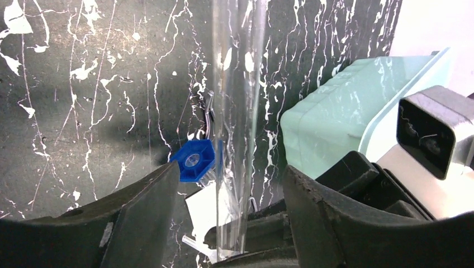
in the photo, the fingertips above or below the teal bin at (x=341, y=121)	below
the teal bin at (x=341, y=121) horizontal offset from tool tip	13.5 cm right
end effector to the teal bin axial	12.0 cm
